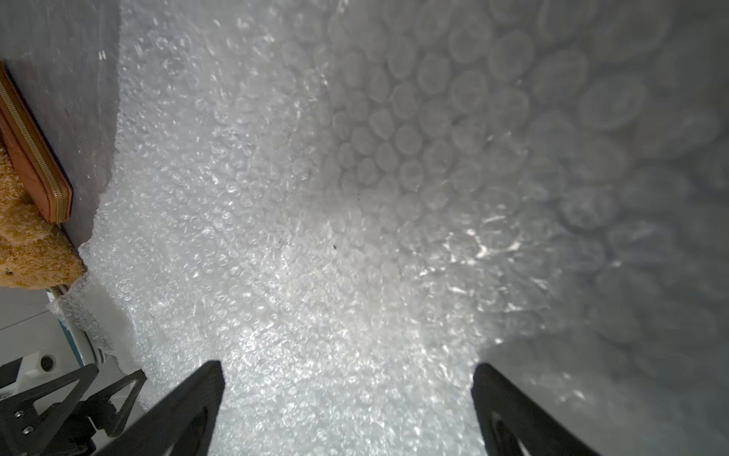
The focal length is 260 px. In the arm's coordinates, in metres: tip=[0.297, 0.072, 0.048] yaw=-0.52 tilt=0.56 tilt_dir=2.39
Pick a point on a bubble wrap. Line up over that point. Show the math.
Bubble wrap: pixel (414, 189)
Where the gripper would land: (394, 317)
Gap right in the image: about 0.005 m
Gap up in the image: about 0.059 m
Image right, in the arm's axes = (cos(yaw), sin(yaw)) = (cos(-0.52), sin(-0.52)) = (0.868, -0.497)
Image up, in the arm's axes = (-sin(yaw), cos(yaw)) = (0.497, 0.868)
Move = gap right * image right + gap up * image up = 0.005 * (0.868, -0.497) + 0.059 * (0.497, 0.868) = (0.034, 0.049) m
New position = tip + move = (0.297, 0.072) + (0.034, 0.049) = (0.331, 0.121) m
Length of the move = sqrt(0.034^2 + 0.049^2) = 0.060 m
Lined up before moving (within 0.02 m)? 0.060 >= 0.02, so no
